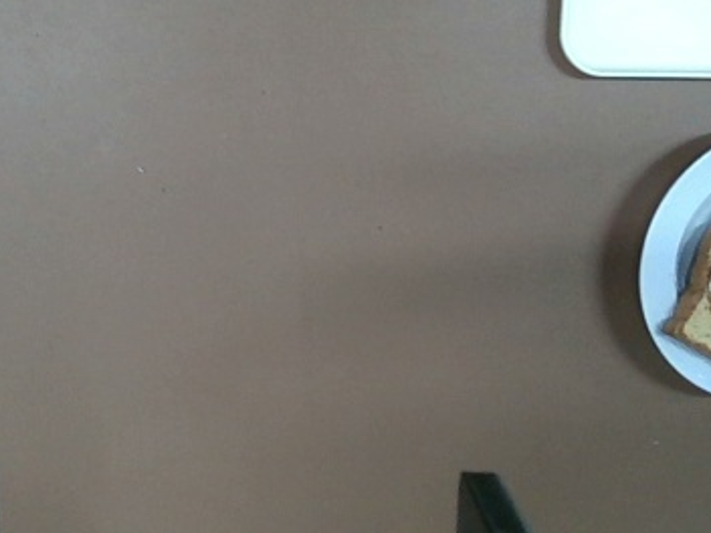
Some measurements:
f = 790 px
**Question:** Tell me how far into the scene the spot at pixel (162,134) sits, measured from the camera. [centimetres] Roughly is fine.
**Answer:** 58 centimetres.

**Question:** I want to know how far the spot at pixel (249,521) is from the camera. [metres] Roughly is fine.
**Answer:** 0.66 metres.

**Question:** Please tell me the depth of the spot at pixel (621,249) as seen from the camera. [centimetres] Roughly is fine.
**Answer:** 65 centimetres.

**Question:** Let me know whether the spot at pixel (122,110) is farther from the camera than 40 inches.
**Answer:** No.

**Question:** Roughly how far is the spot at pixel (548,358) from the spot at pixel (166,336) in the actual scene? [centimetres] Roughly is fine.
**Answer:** 31 centimetres.

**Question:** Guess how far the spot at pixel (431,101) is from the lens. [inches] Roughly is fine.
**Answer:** 24 inches.

